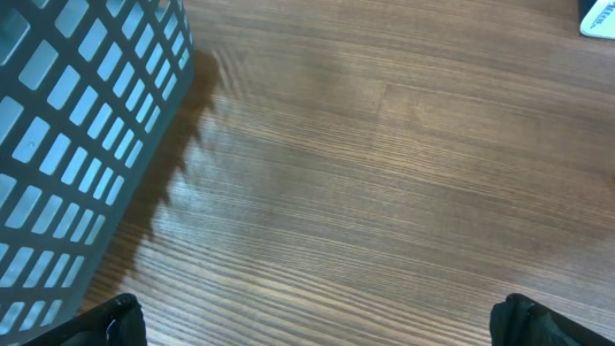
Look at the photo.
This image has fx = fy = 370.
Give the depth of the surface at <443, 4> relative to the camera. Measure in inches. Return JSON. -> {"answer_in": 17.7}
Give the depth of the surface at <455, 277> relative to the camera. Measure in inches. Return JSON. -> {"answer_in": 13.4}
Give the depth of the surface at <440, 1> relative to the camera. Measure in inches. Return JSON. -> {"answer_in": 17.7}
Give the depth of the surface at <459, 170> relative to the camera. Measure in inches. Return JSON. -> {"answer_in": 14.8}
